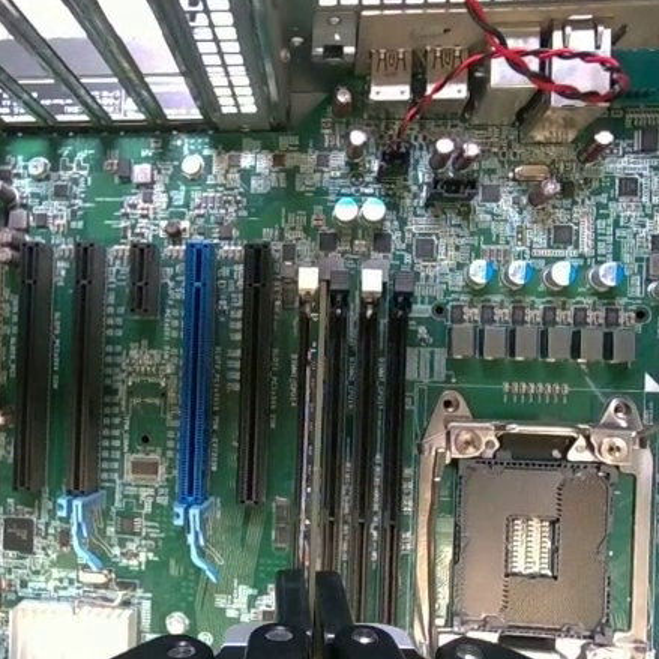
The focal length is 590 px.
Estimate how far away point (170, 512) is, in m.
0.21
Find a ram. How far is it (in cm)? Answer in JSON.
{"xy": [314, 434], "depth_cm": 20.6}
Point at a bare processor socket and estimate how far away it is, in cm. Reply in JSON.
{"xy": [533, 530], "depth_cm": 19.9}
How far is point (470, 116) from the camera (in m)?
0.20
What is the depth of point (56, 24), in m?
0.15
